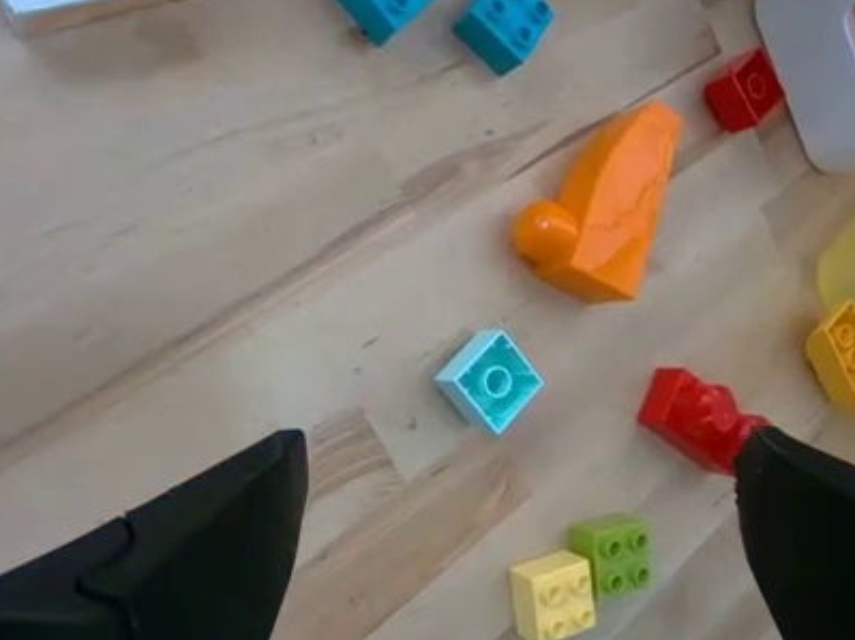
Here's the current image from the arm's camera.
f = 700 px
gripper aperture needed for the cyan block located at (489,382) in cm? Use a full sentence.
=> The span of the cyan block located at (489,382) from edge to edge is 3.6 centimeters.
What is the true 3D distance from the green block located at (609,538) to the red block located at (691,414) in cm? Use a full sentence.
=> Taking depth into account, the green block located at (609,538) and the red block located at (691,414) are 7.2 centimeters apart.
